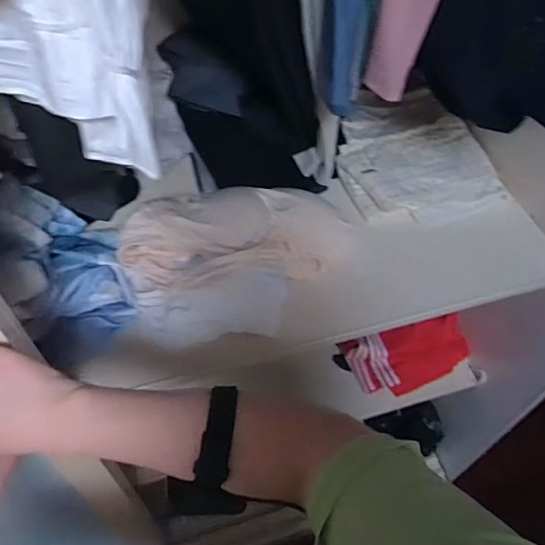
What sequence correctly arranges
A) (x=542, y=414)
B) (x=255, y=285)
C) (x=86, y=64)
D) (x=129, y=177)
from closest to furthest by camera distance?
(x=86, y=64) → (x=255, y=285) → (x=129, y=177) → (x=542, y=414)

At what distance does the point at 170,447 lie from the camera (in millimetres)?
399

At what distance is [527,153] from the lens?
96.7cm

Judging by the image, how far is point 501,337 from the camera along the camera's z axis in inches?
53.59

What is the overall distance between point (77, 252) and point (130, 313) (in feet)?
0.39

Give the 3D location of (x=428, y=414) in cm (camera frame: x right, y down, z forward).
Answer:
(45.3, 41.2, 146.4)

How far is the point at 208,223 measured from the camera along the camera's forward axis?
71.7cm

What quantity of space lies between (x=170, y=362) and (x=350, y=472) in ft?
1.32

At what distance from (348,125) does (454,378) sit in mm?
649

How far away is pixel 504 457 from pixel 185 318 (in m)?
1.22

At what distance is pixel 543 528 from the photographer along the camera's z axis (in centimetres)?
145.1

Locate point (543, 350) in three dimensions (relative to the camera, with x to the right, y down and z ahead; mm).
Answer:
(659, 190, 1225)

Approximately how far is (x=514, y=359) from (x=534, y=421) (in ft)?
0.55

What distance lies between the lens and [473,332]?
146.4cm

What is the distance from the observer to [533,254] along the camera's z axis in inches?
36.01

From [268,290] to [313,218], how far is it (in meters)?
0.16

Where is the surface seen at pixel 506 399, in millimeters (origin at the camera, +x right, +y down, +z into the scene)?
(681, 369, 1464)

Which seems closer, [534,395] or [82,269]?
[82,269]

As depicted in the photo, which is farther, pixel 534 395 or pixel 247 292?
pixel 534 395

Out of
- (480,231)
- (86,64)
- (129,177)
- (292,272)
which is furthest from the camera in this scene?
(480,231)

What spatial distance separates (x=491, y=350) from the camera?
4.715ft

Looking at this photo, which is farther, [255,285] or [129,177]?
[129,177]

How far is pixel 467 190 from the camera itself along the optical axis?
2.925ft
